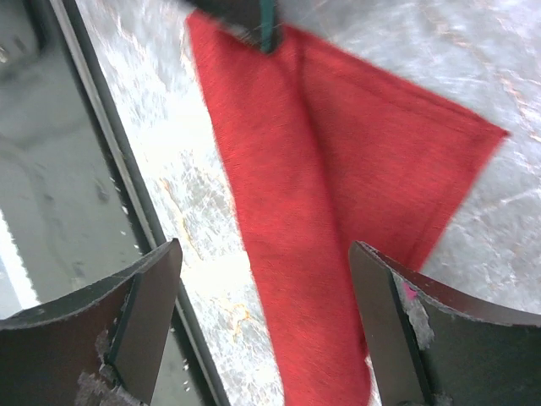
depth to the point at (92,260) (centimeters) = 26.7
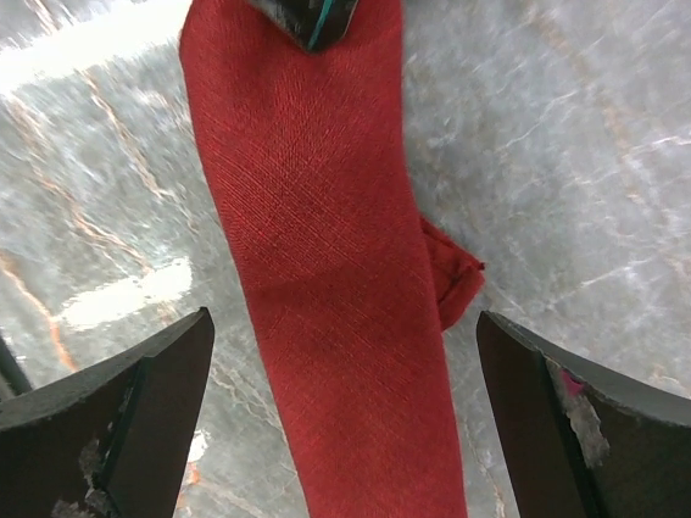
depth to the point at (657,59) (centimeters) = 17.7
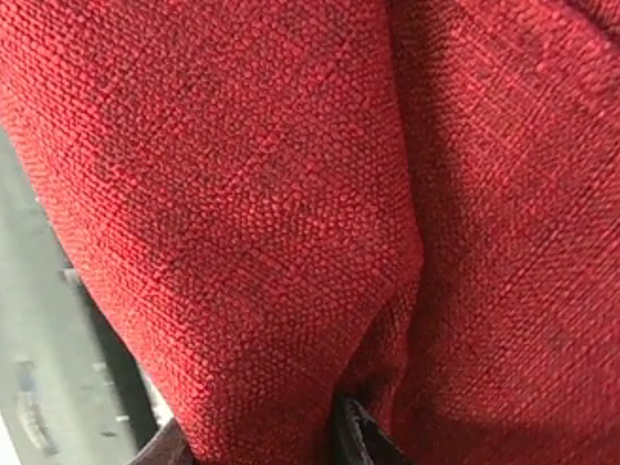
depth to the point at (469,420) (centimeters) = 12.5
